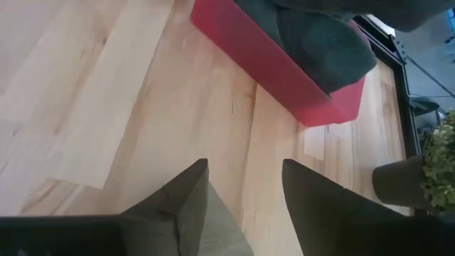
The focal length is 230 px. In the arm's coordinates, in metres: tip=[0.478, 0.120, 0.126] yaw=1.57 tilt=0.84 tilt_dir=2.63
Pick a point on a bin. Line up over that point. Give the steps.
Bin: pixel (285, 78)
Spot straight below the gripper: (169, 191)
Offset right in the image ≈ 0.122 m
Offset up in the image ≈ 0.137 m
Image right, in the arm's axes = (cos(yaw), sin(yaw)) = (cos(1.57), sin(1.57)) = (0.001, 1.000)
Image up, in the arm's axes = (-sin(yaw), cos(yaw)) = (-1.000, 0.001)
Move = offset right × image right + offset up × image up = 0.122 × (0.001, 1.000) + 0.137 × (-1.000, 0.001) = (-0.137, 0.122) m
New position = tip + move = (0.478, 0.120) + (-0.137, 0.122) = (0.341, 0.242) m
Distance to move = √((-0.137)² + 0.122²) = 0.183 m
Lined up before moving (within 0.02 m)? 0.183 ≥ 0.02, so no
